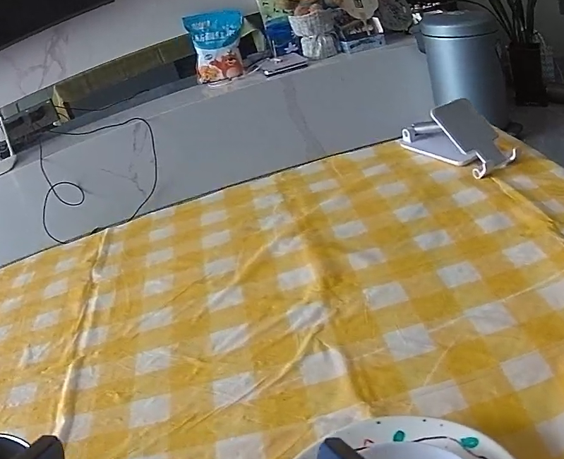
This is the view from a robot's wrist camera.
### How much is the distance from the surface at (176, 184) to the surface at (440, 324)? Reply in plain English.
roughly 142.6 centimeters

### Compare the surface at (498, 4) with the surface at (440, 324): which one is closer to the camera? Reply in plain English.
The surface at (440, 324), it seems.

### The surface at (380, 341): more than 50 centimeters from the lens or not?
No

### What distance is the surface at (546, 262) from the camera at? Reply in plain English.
It's about 40.3 centimeters away.

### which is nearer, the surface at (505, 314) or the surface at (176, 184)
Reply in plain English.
It looks like the surface at (505, 314) is nearer.

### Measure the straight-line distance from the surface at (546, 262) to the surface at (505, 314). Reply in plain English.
Close to 7.6 centimeters.

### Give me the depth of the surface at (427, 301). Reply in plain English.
It's about 39.8 centimeters away.

